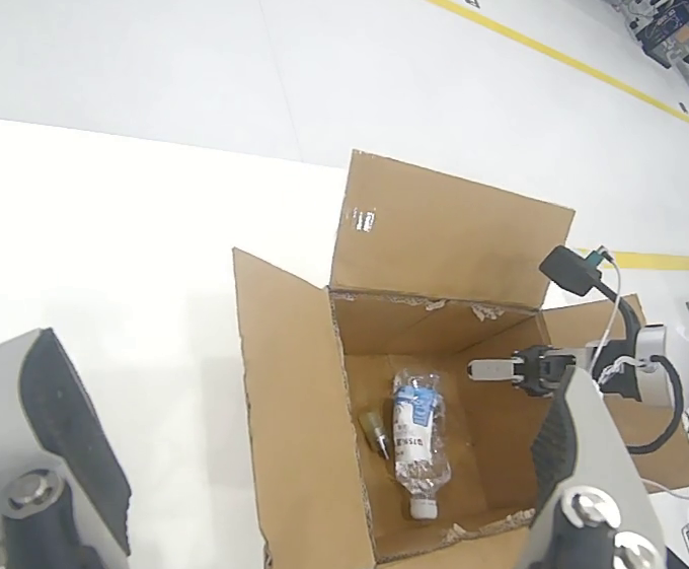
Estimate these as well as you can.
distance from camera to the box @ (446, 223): 47 centimeters
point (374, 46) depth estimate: 225 centimeters
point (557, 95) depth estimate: 319 centimeters
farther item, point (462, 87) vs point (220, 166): point (462, 87)
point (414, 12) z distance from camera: 259 centimeters
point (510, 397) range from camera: 57 centimeters
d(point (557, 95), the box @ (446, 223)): 319 centimeters
